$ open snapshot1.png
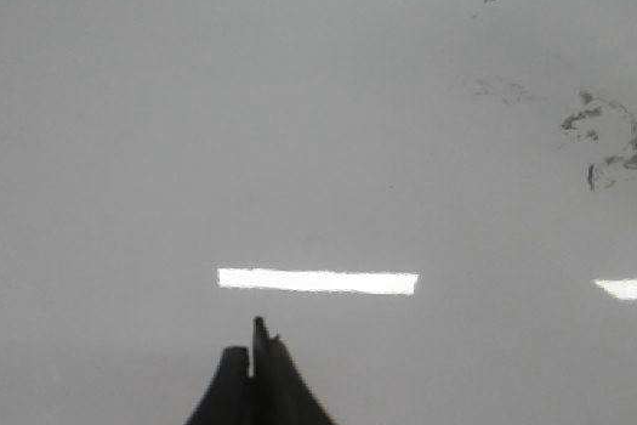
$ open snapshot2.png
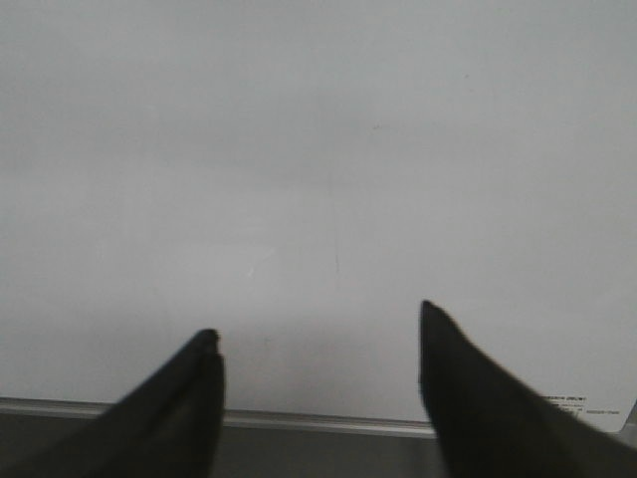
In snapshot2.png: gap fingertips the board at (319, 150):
19.0 centimeters.
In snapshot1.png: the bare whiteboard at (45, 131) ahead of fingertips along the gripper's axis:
24.9 centimeters.
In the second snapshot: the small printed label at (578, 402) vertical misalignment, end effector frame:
19.0 centimeters down.
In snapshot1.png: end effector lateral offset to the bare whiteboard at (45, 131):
12.2 centimeters to the left.
